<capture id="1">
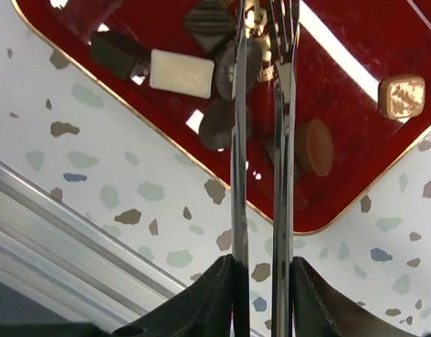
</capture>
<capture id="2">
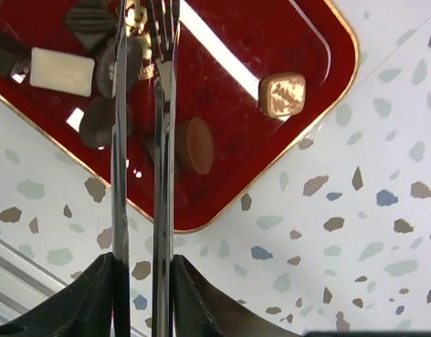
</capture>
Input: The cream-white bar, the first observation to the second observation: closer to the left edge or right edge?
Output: left edge
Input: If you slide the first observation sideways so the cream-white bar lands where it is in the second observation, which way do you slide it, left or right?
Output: left
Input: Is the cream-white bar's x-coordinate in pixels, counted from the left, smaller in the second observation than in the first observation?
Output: yes
